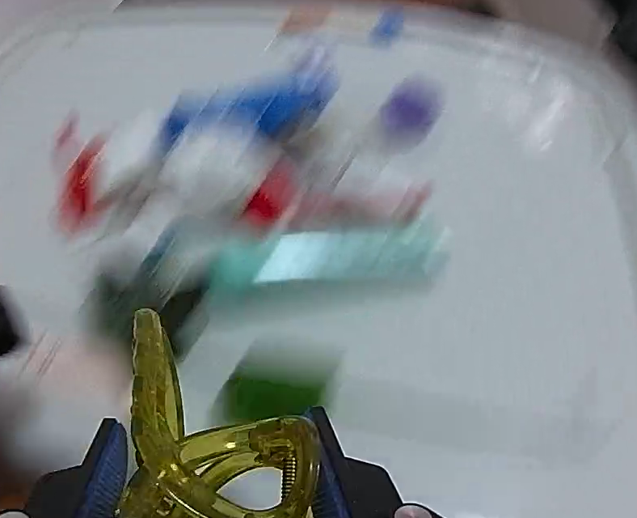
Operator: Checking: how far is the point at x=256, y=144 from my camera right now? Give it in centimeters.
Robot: Looks like 28.7 centimeters.
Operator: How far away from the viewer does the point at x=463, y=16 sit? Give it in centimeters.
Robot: Around 129.7 centimeters.
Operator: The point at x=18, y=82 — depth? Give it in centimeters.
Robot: The camera is 40.2 centimeters from the point at x=18, y=82.
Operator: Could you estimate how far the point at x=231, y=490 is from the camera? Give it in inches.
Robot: That's 7.3 inches.
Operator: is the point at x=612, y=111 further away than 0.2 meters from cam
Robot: yes
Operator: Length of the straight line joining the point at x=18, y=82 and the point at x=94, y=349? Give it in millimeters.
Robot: approx 335 millimeters
